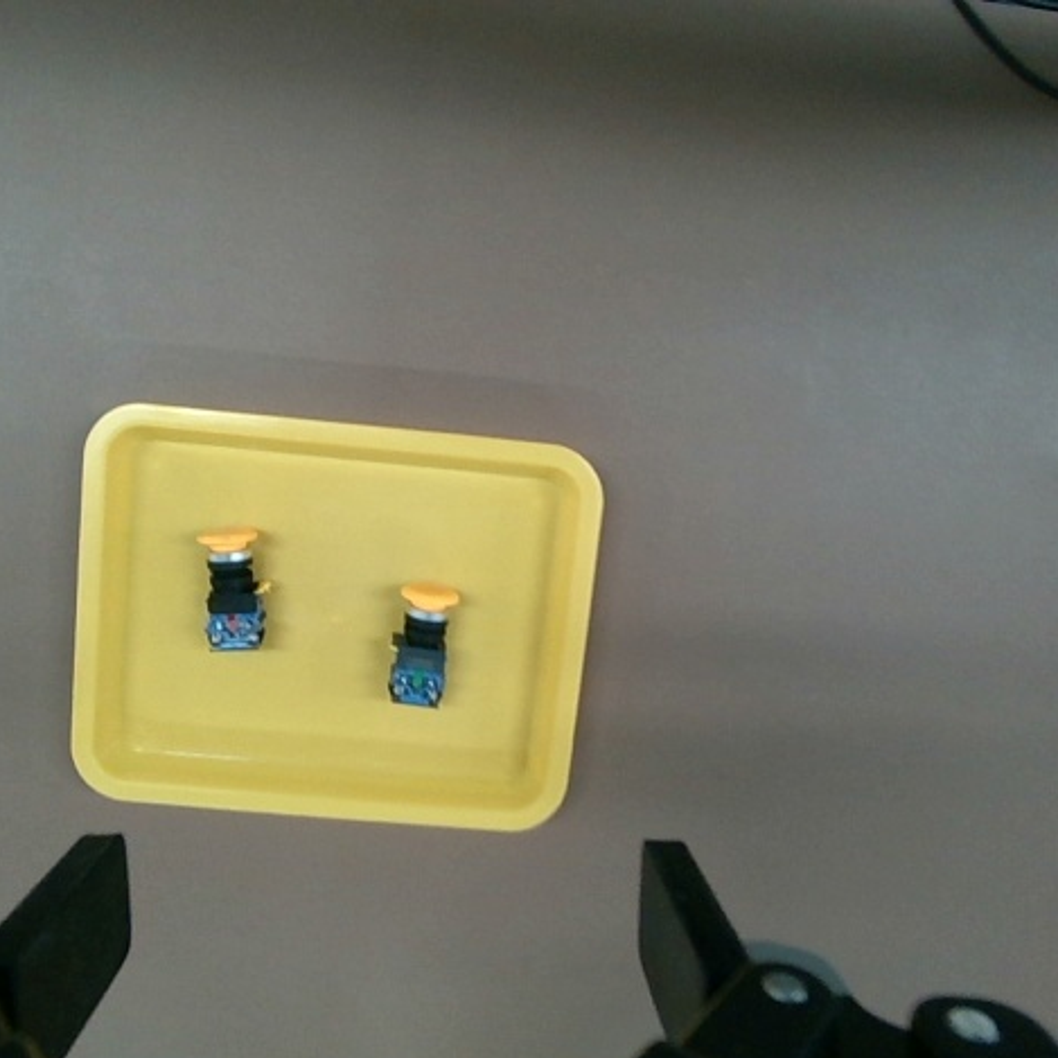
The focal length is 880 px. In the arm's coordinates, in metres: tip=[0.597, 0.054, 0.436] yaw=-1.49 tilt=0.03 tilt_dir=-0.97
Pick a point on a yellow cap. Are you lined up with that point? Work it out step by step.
Yellow cap: at (425, 596)
Where the gripper would land: (413, 569)
Error right in the picture ≈ 0.008 m
Error up in the picture ≈ -0.016 m
Picture right, in the arm's axes = (cos(yaw), sin(yaw)) = (cos(-1.49), sin(-1.49)) = (0.081, -0.997)
Picture up, in the arm's axes = (-sin(yaw), cos(yaw)) = (0.997, 0.081)
Move = error right × picture right + error up × picture up = 0.008 × (0.081, -0.997) + (-0.016) × (0.997, 0.081) = (-0.015, -0.009) m
Target = tip + move = (0.597, 0.054) + (-0.015, -0.009) = (0.582, 0.045) m
Distance to move = √((-0.015)² + (-0.009)²) = 0.017 m
Lined up (within 0.02 m)? 0.017 < 0.02, so yes
